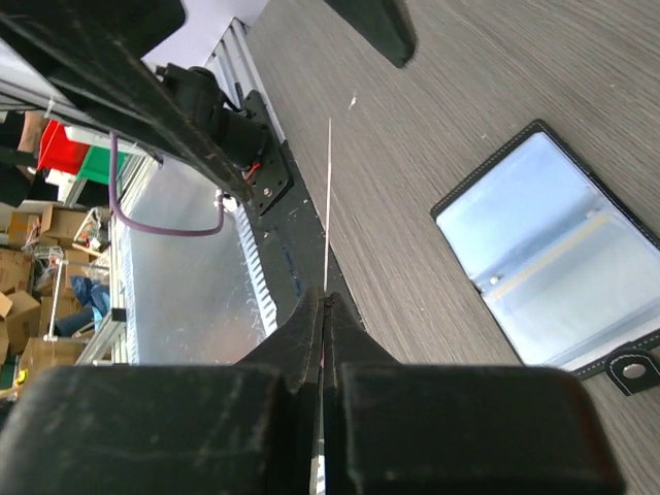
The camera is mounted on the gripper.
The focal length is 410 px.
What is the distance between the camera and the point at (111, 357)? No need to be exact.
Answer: Judging by eye, the point at (111, 357) is 80 cm from the camera.
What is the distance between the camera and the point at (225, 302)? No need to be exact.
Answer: Judging by eye, the point at (225, 302) is 53 cm from the camera.
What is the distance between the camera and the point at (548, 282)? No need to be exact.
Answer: Judging by eye, the point at (548, 282) is 25 cm from the camera.
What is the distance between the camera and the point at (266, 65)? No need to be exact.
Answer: Judging by eye, the point at (266, 65) is 58 cm from the camera.
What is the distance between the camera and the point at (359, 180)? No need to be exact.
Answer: Judging by eye, the point at (359, 180) is 40 cm from the camera.
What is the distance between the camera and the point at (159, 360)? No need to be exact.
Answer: Judging by eye, the point at (159, 360) is 64 cm from the camera.
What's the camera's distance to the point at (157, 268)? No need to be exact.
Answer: In camera coordinates, the point at (157, 268) has a depth of 72 cm.
